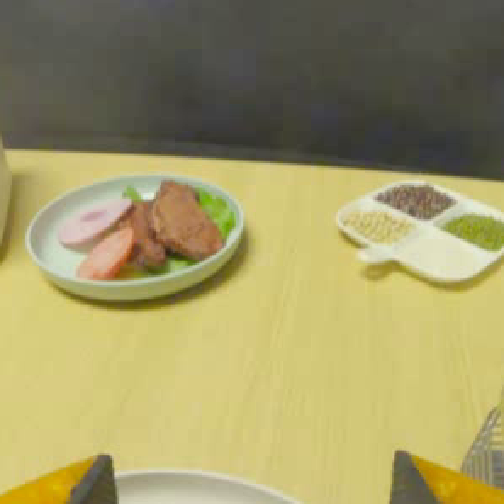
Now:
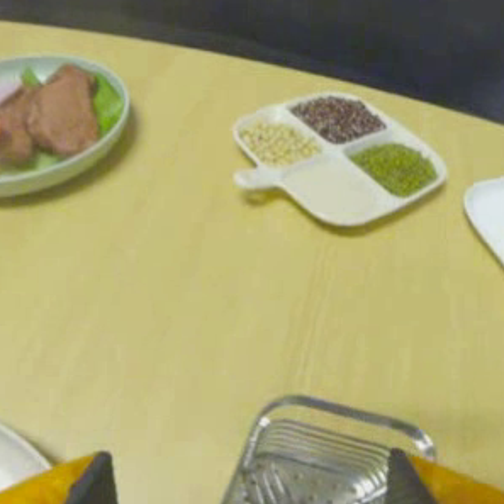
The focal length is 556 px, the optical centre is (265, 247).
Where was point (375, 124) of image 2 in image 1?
[448, 201]
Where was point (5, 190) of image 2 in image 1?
[152, 291]
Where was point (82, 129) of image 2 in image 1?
[206, 233]
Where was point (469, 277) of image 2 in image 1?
out of view
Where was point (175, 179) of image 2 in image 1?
[300, 266]
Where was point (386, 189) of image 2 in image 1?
[479, 247]
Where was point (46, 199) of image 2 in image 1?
[193, 295]
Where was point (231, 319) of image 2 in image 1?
[396, 369]
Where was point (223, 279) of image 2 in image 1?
[375, 339]
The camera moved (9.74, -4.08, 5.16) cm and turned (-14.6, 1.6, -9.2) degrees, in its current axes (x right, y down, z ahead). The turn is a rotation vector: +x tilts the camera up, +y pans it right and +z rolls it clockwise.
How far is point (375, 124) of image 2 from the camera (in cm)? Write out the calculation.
In image 1: (448, 201)
Lens distortion: too large to triangulate
Estimated depth: about 51.1 cm
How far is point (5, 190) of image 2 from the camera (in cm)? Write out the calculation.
In image 1: (152, 291)
Lens distortion: too large to triangulate
Estimated depth: about 39.3 cm
